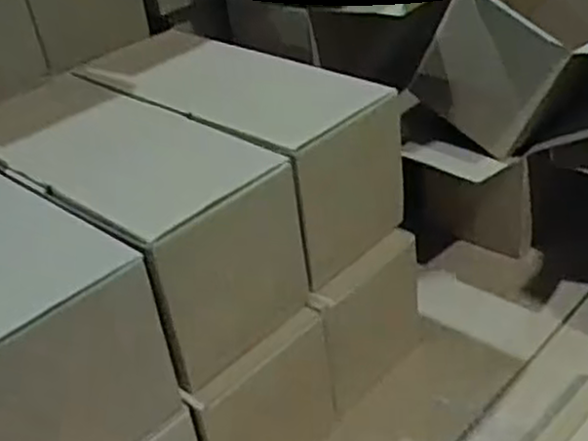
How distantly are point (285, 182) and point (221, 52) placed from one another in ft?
0.54

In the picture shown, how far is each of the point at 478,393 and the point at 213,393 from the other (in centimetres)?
19.1

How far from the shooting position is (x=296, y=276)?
1.375ft

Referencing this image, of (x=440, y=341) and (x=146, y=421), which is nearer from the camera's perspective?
(x=146, y=421)

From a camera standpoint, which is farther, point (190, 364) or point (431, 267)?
point (431, 267)

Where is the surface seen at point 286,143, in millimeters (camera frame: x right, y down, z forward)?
(-4, -41, 395)

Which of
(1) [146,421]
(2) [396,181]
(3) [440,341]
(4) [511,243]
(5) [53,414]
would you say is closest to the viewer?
(5) [53,414]

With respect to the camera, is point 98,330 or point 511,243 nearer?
point 98,330

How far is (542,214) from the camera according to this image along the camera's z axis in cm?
58.7

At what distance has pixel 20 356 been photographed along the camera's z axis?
0.987 feet

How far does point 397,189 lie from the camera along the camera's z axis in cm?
47.8

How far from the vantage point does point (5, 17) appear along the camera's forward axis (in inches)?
19.39

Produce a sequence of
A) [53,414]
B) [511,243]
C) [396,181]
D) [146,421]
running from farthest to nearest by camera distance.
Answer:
[511,243] → [396,181] → [146,421] → [53,414]

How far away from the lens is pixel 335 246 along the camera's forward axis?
444mm

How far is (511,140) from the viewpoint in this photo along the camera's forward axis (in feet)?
1.70

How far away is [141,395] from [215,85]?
0.664 feet

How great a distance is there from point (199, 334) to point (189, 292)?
2.7 centimetres

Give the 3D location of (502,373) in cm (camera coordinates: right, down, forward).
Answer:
(14.1, 10.3, 49.8)

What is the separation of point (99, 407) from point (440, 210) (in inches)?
14.25

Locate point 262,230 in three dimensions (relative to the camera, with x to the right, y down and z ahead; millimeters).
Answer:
(-16, 5, 383)

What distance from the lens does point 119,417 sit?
35.6 cm

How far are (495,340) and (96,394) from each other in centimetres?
29.5

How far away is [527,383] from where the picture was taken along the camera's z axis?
1.598ft
